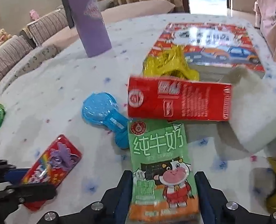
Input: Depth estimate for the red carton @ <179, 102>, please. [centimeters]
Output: 11.6cm
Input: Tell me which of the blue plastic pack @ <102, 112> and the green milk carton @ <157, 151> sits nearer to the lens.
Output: the green milk carton
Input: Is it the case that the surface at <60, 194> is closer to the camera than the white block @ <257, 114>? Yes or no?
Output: no
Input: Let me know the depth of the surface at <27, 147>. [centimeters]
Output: 21.1cm
